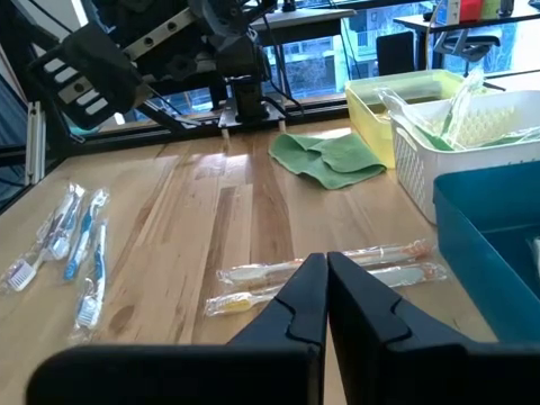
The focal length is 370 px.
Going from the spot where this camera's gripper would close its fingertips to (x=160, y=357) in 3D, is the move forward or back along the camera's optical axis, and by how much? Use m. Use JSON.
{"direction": "back", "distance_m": 0.073}

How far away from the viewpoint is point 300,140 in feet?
1.919

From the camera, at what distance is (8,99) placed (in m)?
2.921

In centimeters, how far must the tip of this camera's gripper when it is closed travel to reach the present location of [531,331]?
16.7

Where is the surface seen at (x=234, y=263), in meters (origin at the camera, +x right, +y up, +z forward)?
(-0.034, -0.060, 0.359)

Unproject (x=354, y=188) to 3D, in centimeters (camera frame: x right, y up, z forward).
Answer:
(10.7, 1.8, 45.0)

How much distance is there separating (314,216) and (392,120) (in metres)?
0.142

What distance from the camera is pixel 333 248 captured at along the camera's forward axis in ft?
1.165

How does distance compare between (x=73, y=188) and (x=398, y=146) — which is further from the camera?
(x=73, y=188)

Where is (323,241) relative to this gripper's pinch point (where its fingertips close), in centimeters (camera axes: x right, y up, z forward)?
(3.6, -2.1, 25.9)

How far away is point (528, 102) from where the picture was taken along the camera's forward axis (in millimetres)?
416

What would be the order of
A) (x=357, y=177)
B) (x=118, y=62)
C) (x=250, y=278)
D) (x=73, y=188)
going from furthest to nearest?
(x=73, y=188), (x=357, y=177), (x=250, y=278), (x=118, y=62)

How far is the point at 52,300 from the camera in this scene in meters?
0.353

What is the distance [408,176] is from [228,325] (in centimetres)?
24.9

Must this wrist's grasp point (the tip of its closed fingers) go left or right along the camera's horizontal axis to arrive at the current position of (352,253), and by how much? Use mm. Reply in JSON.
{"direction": "right", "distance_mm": 60}

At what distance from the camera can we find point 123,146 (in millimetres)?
709

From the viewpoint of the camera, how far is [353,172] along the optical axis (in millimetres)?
480

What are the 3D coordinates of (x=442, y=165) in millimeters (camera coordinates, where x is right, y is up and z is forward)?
(154, 33, 313)

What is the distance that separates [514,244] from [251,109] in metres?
0.499

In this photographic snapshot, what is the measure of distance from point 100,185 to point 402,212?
446 mm

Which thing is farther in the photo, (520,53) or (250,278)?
(520,53)

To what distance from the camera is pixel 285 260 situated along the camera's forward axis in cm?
35.2

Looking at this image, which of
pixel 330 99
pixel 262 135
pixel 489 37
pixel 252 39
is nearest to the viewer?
pixel 252 39

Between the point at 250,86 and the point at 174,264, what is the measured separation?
0.406 meters

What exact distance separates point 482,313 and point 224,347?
28.3cm

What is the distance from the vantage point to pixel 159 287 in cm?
34.5
